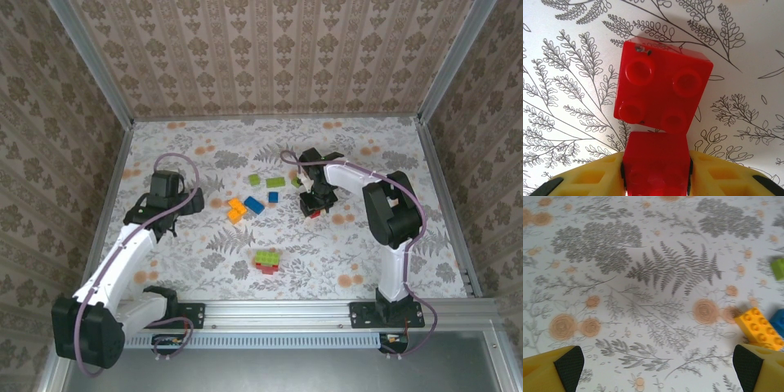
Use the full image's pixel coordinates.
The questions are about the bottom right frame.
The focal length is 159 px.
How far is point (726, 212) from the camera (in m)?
0.303
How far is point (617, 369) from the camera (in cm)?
22.0
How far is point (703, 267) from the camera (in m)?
0.268
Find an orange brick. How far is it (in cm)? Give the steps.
Position in the image: (759, 328)
Opposite edges: (749, 340), (770, 323)
Apparent span = √((770 − 749)² + (340 − 323)²) = 27 px
True span ≈ 3.7 cm
Depth = focal length × true span ÷ apparent span = 159 × 3.7 ÷ 27 = 21.8 cm
